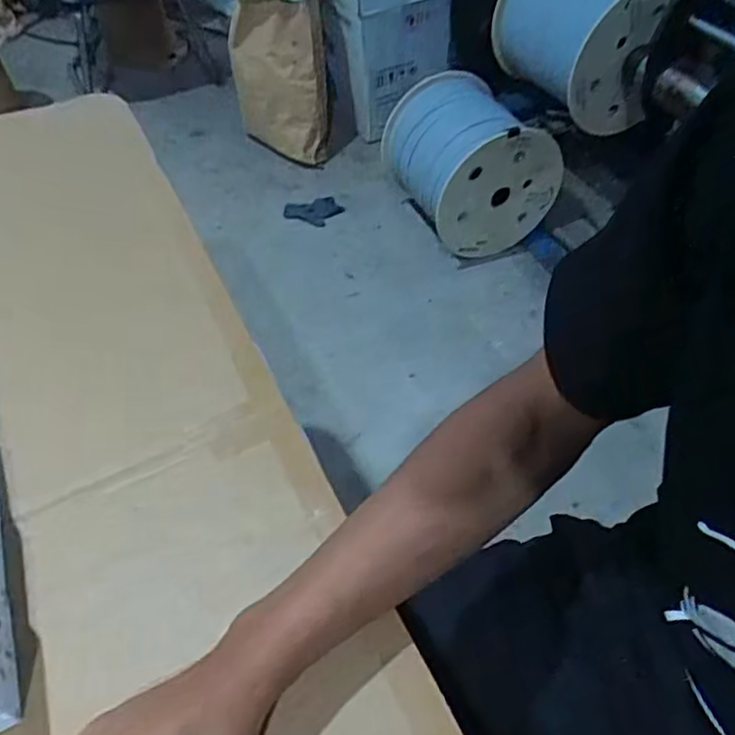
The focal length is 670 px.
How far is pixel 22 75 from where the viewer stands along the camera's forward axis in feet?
7.166

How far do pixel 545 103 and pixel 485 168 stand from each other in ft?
2.660

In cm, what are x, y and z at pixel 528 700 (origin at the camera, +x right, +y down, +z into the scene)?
(12.0, 24.7, 50.1)

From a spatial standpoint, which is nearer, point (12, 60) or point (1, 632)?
point (1, 632)

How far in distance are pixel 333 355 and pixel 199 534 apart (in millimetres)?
1052

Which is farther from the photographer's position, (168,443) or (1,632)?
(168,443)

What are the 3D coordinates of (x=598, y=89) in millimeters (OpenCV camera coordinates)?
(522, -629, 1528)

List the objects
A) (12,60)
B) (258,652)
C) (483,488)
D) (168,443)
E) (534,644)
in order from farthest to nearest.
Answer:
(12,60)
(168,443)
(534,644)
(483,488)
(258,652)

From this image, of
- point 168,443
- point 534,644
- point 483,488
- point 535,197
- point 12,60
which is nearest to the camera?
point 483,488

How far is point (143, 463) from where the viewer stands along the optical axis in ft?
1.765

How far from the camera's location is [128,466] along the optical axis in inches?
21.16

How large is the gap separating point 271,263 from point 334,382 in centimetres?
39.7

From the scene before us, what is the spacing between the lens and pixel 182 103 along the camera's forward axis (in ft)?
6.841

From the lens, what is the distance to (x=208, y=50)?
2644mm

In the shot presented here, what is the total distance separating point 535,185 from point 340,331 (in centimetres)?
60.6

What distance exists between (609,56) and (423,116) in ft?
1.417

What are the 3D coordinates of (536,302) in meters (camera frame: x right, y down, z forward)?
(0.413, -0.158, 1.647)

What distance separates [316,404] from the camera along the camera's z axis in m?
1.437

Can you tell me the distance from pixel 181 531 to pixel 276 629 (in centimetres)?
14.0

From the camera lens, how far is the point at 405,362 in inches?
60.46

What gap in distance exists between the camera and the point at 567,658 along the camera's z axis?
1.560ft

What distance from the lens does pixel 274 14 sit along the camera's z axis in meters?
1.848

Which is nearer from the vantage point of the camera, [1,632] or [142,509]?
[1,632]
